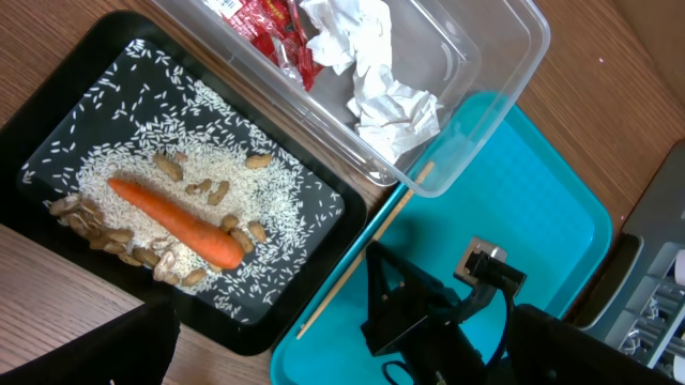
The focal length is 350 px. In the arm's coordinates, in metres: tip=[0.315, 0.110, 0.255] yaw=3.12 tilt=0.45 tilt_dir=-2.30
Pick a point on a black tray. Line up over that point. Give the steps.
Black tray: pixel (122, 27)
Where the gripper would land: (263, 197)
Error right in the image ≈ -0.112 m
Error up in the image ≈ 0.145 m
Image right, in the arm's axes = (cos(yaw), sin(yaw)) = (cos(3.12), sin(3.12)) = (-1.000, 0.022)
Image up, in the arm's axes = (-sin(yaw), cos(yaw)) = (-0.022, -1.000)
Move = error right × image right + error up × image up = -0.112 × (-1.000, 0.022) + 0.145 × (-0.022, -1.000) = (0.109, -0.147) m
Goal = tip + move = (0.315, 0.110) + (0.109, -0.147) = (0.424, -0.037) m
Distance to move = √(0.109² + (-0.147)²) = 0.183 m
Lined up already (within 0.02 m)? 0.183 ≥ 0.02, so no
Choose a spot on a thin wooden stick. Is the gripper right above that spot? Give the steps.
Thin wooden stick: pixel (400, 204)
Where the gripper would land: (263, 197)
Error right in the image ≈ 0.145 m
Error up in the image ≈ -0.012 m
Image right, in the arm's axes = (cos(yaw), sin(yaw)) = (cos(3.12), sin(3.12)) = (-1.000, 0.022)
Image up, in the arm's axes = (-sin(yaw), cos(yaw)) = (-0.022, -1.000)
Move = error right × image right + error up × image up = 0.145 × (-1.000, 0.022) + (-0.012) × (-0.022, -1.000) = (-0.145, 0.015) m
Goal = tip + move = (0.315, 0.110) + (-0.145, 0.015) = (0.170, 0.125) m
Distance to move = √((-0.145)² + 0.015²) = 0.146 m
Lined up (within 0.02 m)? 0.146 ≥ 0.02, so no
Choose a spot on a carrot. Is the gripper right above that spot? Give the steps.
Carrot: pixel (210, 242)
Where the gripper would land: (263, 197)
Error right in the image ≈ -0.049 m
Error up in the image ≈ -0.036 m
Image right, in the arm's axes = (cos(yaw), sin(yaw)) = (cos(3.12), sin(3.12)) = (-1.000, 0.022)
Image up, in the arm's axes = (-sin(yaw), cos(yaw)) = (-0.022, -1.000)
Move = error right × image right + error up × image up = -0.049 × (-1.000, 0.022) + (-0.036) × (-0.022, -1.000) = (0.050, 0.035) m
Goal = tip + move = (0.315, 0.110) + (0.050, 0.035) = (0.365, 0.145) m
Distance to move = √(0.050² + 0.035²) = 0.061 m
Lined up (within 0.02 m)? 0.061 ≥ 0.02, so no
